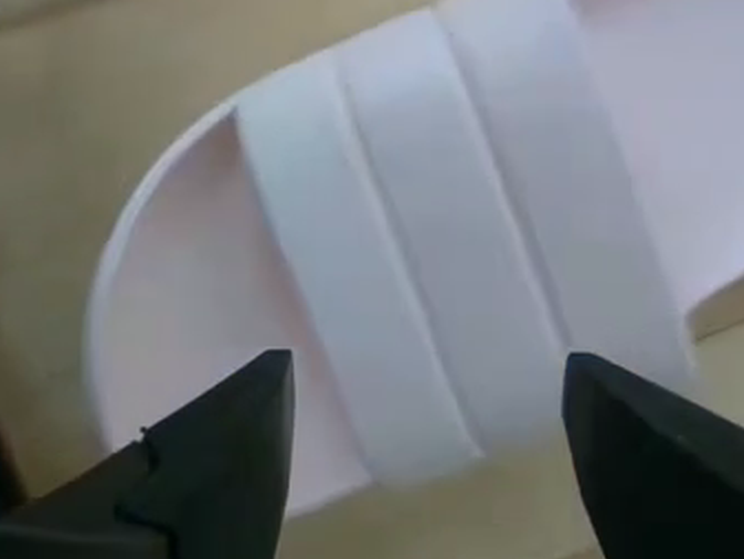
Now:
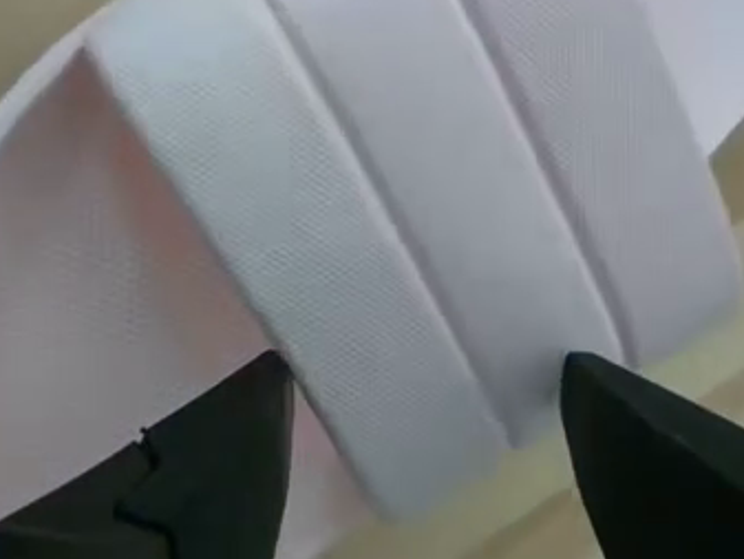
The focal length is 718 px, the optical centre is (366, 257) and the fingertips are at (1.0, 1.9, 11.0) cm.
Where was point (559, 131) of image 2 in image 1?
[543, 224]
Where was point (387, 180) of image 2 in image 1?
[408, 239]
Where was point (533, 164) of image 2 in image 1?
[520, 246]
